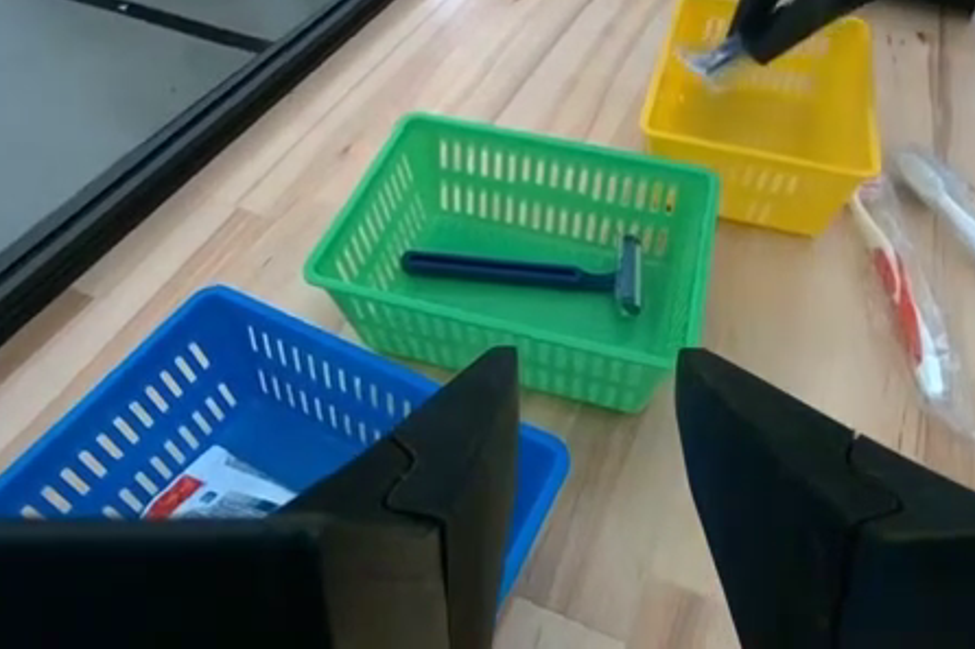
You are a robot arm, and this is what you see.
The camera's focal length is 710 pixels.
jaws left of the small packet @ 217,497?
no
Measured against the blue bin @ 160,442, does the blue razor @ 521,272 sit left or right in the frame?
right
